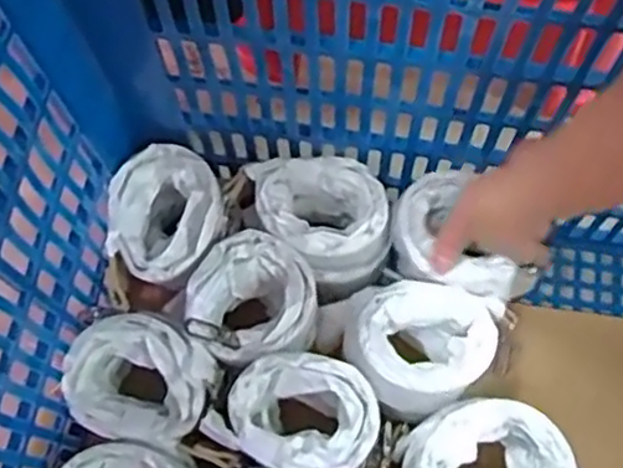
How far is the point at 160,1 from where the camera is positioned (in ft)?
1.494

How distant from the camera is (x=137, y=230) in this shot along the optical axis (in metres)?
0.613

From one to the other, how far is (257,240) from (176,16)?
0.638 ft

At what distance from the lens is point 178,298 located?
25.32 inches

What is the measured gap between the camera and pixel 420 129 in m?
0.557

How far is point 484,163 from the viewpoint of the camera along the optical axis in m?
0.583

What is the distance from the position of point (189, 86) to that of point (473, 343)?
0.275 metres

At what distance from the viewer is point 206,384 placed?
22.24 inches

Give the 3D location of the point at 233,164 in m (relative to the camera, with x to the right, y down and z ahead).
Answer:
(-0.065, -0.059, 0.654)

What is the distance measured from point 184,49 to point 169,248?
160 mm

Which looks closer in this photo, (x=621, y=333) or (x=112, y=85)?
(x=112, y=85)

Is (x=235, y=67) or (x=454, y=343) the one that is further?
(x=454, y=343)

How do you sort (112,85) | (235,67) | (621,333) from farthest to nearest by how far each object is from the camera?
(621,333), (112,85), (235,67)

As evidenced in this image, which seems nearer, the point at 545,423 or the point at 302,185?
the point at 545,423

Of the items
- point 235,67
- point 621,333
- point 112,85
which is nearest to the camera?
point 235,67

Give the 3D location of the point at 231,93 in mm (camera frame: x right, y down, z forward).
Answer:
(-57, -100, 552)

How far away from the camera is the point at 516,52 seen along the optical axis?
1.463 feet

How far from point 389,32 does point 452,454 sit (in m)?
0.288

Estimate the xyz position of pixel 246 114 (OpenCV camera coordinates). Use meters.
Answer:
(-0.048, -0.089, 0.576)

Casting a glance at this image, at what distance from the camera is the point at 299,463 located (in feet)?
1.751

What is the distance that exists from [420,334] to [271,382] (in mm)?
133

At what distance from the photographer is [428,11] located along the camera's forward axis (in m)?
0.425

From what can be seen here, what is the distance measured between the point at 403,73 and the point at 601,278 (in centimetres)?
31.2
